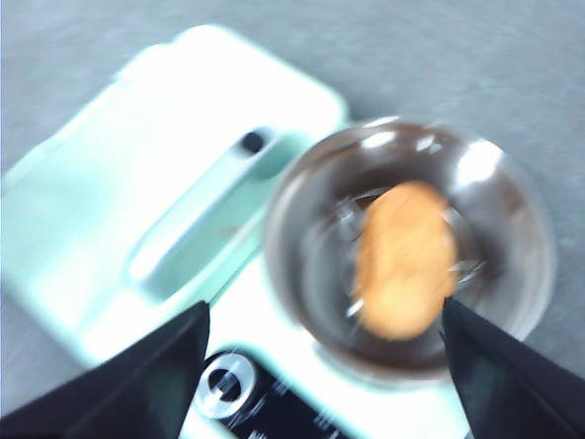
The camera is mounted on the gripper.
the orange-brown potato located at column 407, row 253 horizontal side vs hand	right
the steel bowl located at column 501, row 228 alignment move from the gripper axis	0.104 m to the right and 0.035 m down
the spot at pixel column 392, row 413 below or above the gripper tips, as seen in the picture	below
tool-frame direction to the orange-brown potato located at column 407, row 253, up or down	down
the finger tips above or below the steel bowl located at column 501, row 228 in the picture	below
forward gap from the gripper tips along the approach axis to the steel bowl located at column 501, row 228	0.137 m
